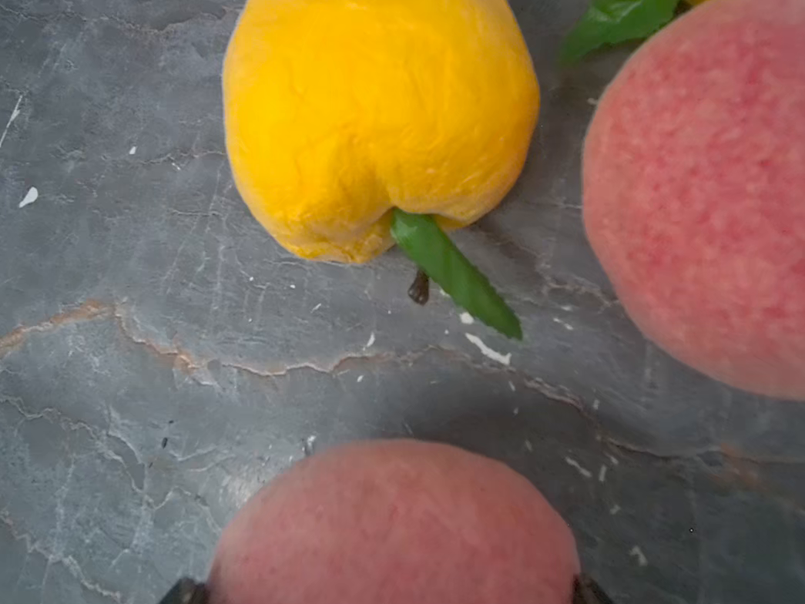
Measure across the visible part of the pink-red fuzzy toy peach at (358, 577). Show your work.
Actual span ≈ 5.9 cm
Endpoints: (209, 577), (575, 577)
Span in pixels = 575 - 209 = 366 px
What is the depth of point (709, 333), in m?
0.084
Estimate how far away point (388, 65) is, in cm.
9.8
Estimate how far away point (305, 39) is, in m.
0.101
